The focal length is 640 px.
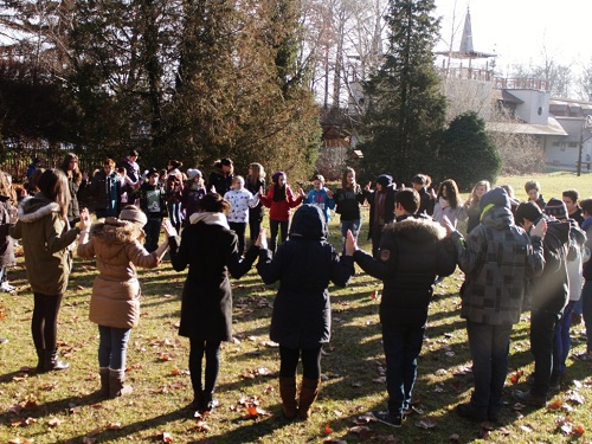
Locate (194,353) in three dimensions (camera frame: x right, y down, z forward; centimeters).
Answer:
(-88, 115, 555)

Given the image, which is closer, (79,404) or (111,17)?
(79,404)

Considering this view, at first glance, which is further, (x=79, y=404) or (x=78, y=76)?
(x=78, y=76)

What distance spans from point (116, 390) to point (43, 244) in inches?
61.5

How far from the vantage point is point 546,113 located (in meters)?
67.6

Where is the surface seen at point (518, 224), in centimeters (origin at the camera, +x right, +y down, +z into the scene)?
(215, 2, 626)

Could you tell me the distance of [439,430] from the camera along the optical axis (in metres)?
5.70

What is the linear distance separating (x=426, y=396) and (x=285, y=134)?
19.9m

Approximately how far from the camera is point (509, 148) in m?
44.4

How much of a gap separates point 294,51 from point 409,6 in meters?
6.07

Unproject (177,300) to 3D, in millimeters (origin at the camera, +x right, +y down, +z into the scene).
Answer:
(-1815, 1191, 9700)

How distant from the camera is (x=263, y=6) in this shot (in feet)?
77.1

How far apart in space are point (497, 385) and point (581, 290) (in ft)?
9.28

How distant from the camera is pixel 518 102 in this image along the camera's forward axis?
217 feet

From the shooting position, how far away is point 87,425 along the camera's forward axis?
17.8 ft

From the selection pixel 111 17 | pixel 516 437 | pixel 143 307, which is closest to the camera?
pixel 516 437

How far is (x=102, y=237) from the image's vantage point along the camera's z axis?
5.52 meters

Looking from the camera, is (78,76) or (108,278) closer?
(108,278)

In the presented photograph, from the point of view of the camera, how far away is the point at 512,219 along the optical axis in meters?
5.66

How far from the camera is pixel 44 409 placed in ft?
18.7

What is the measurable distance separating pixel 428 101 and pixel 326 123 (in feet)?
43.6

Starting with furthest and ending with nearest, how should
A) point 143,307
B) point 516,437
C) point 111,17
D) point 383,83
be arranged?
1. point 383,83
2. point 111,17
3. point 143,307
4. point 516,437

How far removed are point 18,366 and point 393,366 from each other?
3946 millimetres
